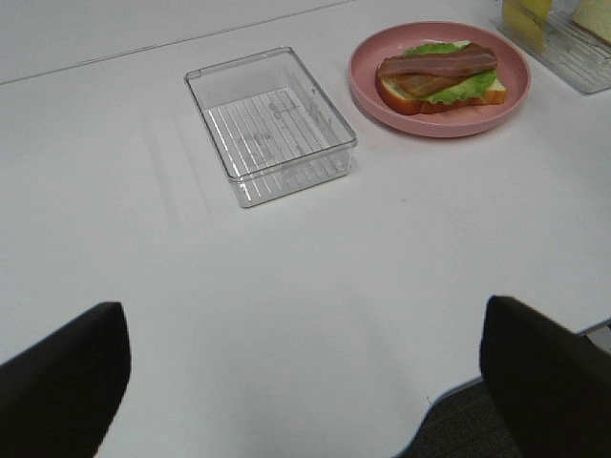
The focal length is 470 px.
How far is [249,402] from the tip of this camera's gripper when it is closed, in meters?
0.255

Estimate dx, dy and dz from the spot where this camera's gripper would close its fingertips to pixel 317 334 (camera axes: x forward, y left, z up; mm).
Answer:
(258, -11, -70)

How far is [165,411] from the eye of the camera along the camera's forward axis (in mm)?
345

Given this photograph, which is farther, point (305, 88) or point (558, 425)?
point (305, 88)

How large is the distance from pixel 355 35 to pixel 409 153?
24.8 centimetres

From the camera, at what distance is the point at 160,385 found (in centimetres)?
35.8

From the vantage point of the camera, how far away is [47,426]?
0.085 m

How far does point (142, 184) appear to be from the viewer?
497 millimetres

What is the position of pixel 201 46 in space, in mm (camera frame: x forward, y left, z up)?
(670, 144, 229)

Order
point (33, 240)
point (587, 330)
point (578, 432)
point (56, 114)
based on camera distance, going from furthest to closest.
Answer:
1. point (56, 114)
2. point (33, 240)
3. point (587, 330)
4. point (578, 432)

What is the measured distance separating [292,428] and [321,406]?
25 mm

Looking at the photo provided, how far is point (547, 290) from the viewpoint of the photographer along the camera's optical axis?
0.396 metres

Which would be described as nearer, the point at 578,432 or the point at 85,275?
the point at 578,432

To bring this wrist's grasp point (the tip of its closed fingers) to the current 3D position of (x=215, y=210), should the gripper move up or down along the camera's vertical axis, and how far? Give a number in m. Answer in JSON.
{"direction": "up", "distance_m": 0.030}

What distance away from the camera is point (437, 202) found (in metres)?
0.464

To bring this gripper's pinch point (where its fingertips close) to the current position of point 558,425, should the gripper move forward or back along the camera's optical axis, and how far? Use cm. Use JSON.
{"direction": "back", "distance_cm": 3.1}

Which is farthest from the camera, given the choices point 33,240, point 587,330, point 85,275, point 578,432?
point 33,240

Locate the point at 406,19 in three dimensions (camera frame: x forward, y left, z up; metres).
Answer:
(0.693, -0.150, 0.276)

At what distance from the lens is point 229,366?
0.365 metres

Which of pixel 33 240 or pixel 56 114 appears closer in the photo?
pixel 33 240

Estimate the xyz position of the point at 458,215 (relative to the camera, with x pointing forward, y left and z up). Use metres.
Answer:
(0.452, -0.148, -0.007)

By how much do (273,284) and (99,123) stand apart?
1.034 ft

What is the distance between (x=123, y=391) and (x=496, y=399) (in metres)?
0.091

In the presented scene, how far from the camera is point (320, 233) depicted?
44.5 centimetres

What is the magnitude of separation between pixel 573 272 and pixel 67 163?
51.4cm

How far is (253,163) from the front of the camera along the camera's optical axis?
1.679 feet

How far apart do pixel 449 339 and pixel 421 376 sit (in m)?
0.039
